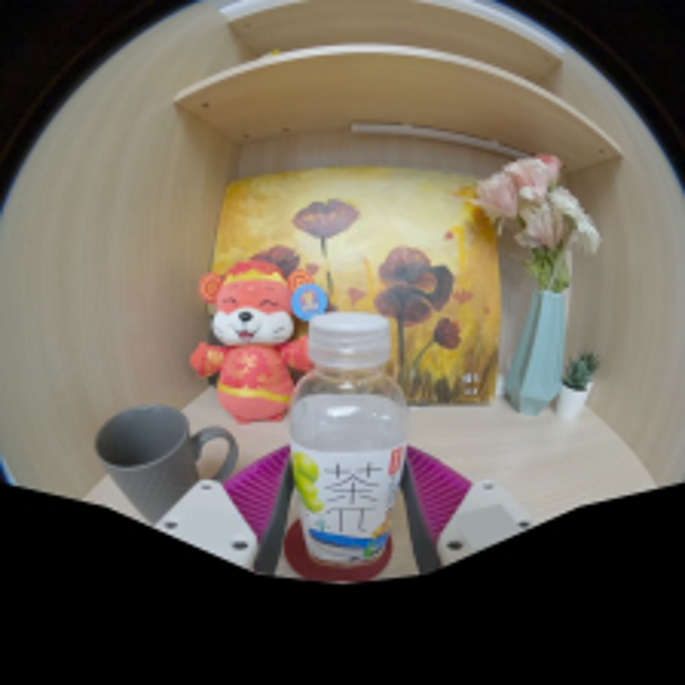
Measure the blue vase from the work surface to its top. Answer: In this pose, the height of the blue vase is 189 millimeters.
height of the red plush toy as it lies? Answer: The red plush toy stands 213 millimeters high.
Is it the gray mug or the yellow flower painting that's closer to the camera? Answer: When the gray mug and the yellow flower painting are compared by distance to the camera, the closer is the gray mug.
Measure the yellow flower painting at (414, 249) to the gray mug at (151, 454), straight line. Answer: The direct distance between the yellow flower painting at (414, 249) and the gray mug at (151, 454) works out to 432 millimeters.
